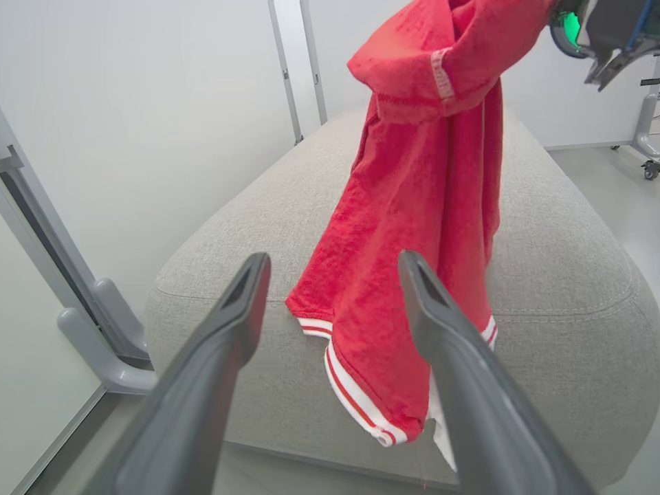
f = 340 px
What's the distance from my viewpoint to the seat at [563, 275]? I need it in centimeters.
27.2
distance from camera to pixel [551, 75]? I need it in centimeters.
116.4
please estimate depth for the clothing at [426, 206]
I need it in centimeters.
19.0
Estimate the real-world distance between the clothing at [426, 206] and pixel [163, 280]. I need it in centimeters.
34.2
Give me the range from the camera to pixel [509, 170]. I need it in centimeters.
43.3
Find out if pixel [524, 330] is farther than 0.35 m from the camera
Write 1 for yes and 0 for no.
0
